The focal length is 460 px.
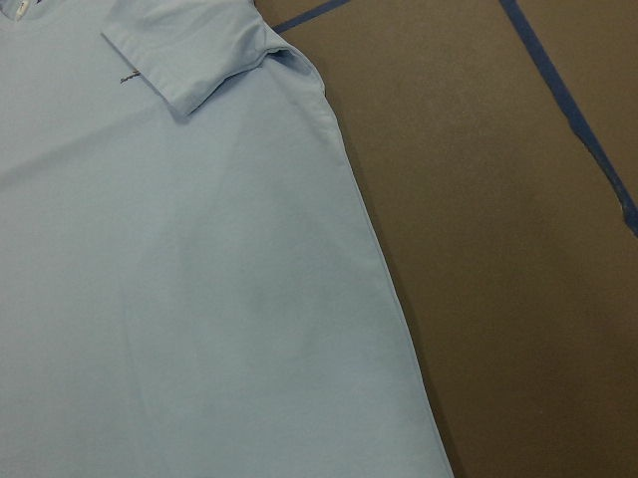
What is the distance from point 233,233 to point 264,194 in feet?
0.121

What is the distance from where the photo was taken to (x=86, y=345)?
347 mm

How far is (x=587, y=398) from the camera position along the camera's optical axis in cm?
24.3

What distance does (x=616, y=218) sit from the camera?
0.879 feet

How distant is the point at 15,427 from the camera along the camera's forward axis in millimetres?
342

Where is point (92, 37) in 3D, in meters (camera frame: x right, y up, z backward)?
(-0.234, 0.206, -0.472)

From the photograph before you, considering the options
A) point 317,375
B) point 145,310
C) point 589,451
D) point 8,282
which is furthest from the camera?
point 8,282

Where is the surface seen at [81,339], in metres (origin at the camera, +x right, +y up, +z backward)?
(-0.182, -0.077, -0.351)

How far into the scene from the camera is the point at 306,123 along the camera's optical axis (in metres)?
0.354

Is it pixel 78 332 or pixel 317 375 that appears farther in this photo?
pixel 78 332

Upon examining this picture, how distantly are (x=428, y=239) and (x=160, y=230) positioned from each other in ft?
0.673

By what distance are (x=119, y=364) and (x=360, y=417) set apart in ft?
0.591

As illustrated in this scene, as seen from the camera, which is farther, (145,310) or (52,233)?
(52,233)

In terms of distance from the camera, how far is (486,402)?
0.842 feet

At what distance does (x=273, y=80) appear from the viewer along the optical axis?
0.379 metres

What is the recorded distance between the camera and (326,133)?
344 mm

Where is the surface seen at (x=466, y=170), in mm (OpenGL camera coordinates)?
(96, 44, -305)

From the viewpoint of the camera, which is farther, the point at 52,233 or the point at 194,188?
the point at 52,233

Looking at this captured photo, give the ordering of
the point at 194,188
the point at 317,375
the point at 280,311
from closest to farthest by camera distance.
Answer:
the point at 317,375 < the point at 280,311 < the point at 194,188

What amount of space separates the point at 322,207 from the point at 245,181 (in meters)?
0.068

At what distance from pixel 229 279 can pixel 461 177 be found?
0.174 m

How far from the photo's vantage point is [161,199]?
37.2 cm
